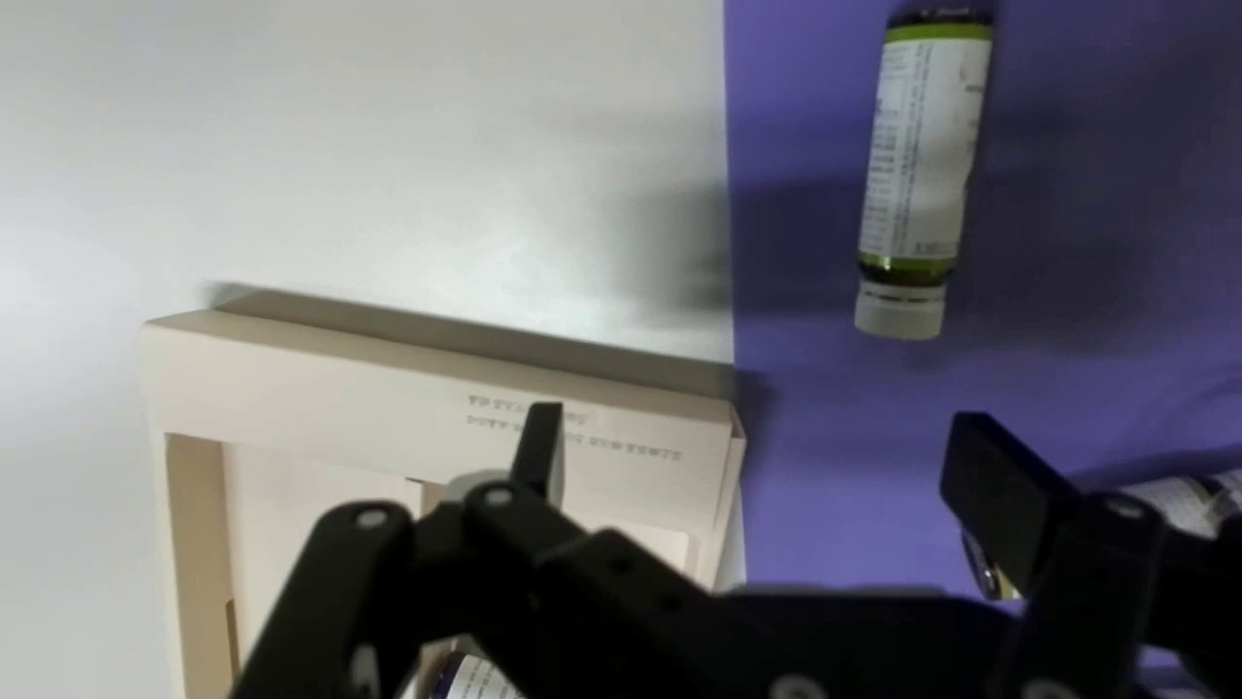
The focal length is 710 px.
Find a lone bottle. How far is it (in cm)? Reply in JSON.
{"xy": [923, 160], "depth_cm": 16.9}
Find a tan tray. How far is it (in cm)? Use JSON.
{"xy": [320, 383], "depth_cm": 20.9}
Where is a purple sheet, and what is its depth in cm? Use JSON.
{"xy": [834, 466], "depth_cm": 22.0}
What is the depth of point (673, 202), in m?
0.205
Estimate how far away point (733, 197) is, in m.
0.201
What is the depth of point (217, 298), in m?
0.238
